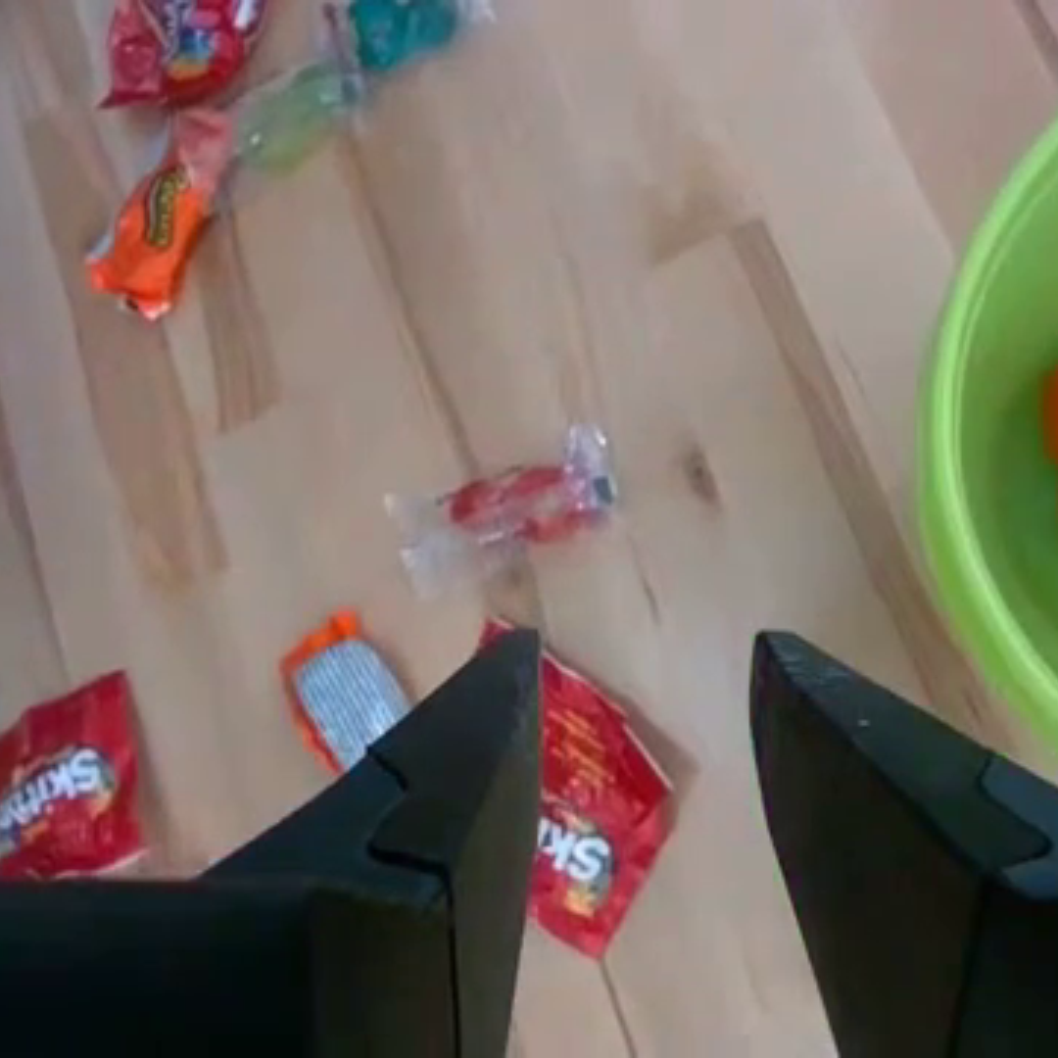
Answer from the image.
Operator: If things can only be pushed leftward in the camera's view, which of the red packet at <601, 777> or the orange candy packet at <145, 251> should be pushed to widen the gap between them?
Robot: the orange candy packet
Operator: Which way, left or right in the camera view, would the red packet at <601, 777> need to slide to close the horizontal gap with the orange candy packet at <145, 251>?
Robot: left
